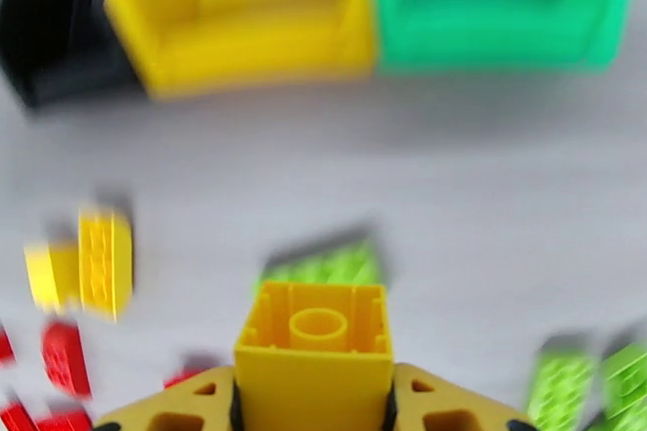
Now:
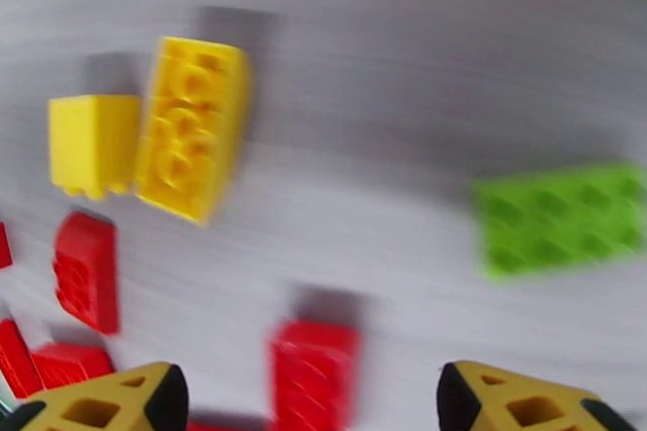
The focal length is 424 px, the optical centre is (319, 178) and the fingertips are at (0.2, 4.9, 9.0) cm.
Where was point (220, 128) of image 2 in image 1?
[118, 257]
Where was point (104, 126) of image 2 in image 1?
[57, 264]
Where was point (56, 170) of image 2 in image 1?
[34, 294]
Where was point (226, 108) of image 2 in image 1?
[120, 245]
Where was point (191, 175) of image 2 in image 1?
[107, 288]
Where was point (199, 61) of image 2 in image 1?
[102, 222]
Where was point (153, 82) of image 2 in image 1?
[79, 234]
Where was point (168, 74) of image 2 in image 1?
[87, 229]
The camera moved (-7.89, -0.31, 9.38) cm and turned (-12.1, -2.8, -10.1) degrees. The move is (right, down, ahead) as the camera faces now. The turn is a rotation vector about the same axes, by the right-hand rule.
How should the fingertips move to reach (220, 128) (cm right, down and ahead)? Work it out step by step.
Match in image 1: (118, 257)
Lens distortion: too large to triangulate
Depth by eye ≈ 14.2 cm
Right of the camera = (x - centre x) * depth / focal length = (220 - 319) * 14.2 / 424 = -3.3 cm
Down from the camera = (y - centre y) * depth / focal length = (128 - 178) * 14.2 / 424 = -1.7 cm
From the fingertips = (right, down, depth) - fingertips = (-3.3, -1.7, 14.2) - (0.2, 4.9, 9.0) = (-3.5, -6.6, 5.2) cm
Between the fingers? no
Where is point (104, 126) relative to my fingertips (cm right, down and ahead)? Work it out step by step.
Match in image 1: (57, 264)
Lens distortion: too large to triangulate
Depth by eye ≈ 15.2 cm
Right of the camera ≈ -8.7 cm
Down from the camera ≈ -2.1 cm
From the fingertips = (right, down, depth) - fingertips = (-8.7, -2.1, 15.2) - (0.2, 4.9, 9.0) = (-8.9, -7.0, 6.2) cm
Between the fingers? no
